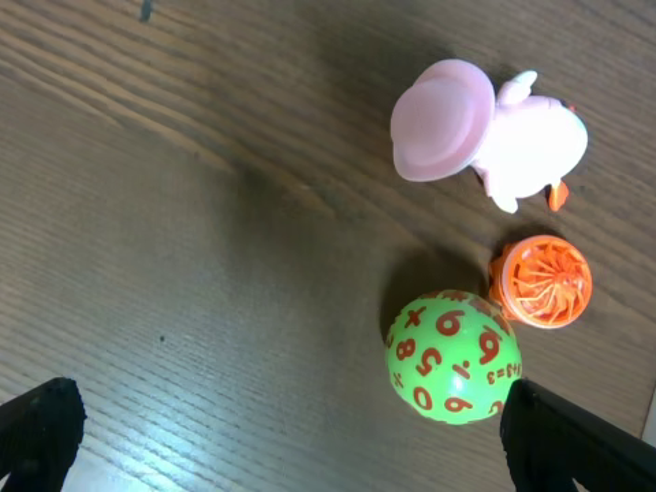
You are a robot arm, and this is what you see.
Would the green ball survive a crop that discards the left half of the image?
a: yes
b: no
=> a: yes
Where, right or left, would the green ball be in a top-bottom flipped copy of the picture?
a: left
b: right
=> b: right
